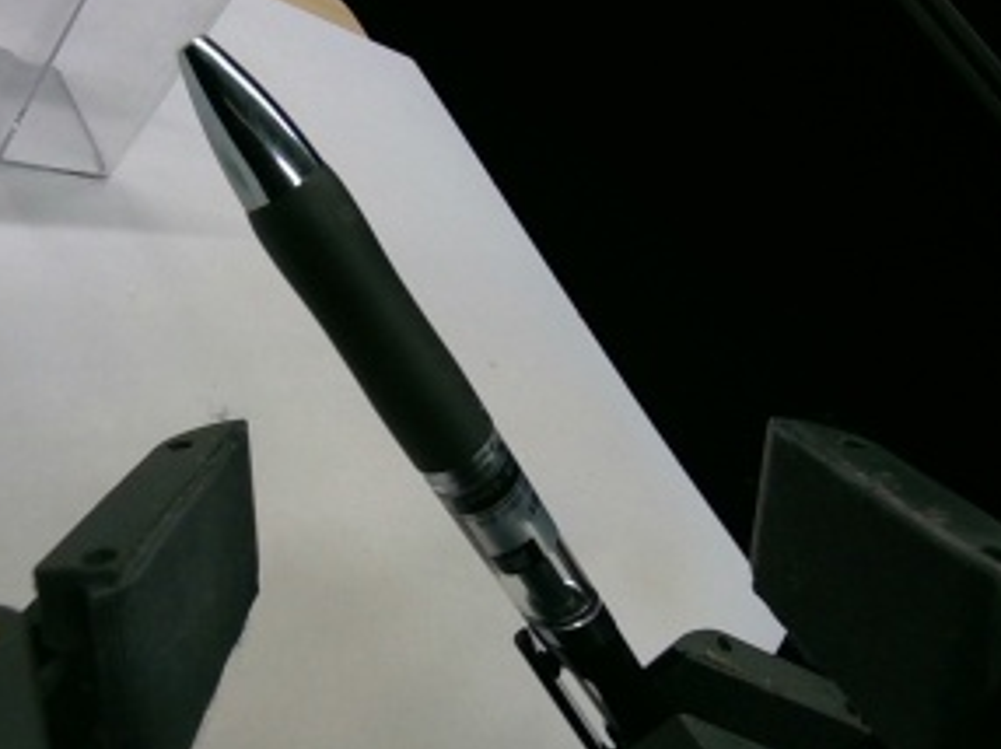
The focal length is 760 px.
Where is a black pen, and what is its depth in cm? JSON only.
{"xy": [309, 229], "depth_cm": 8.0}
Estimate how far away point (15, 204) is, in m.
0.241
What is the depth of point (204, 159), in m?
0.329
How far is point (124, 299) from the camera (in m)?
0.252
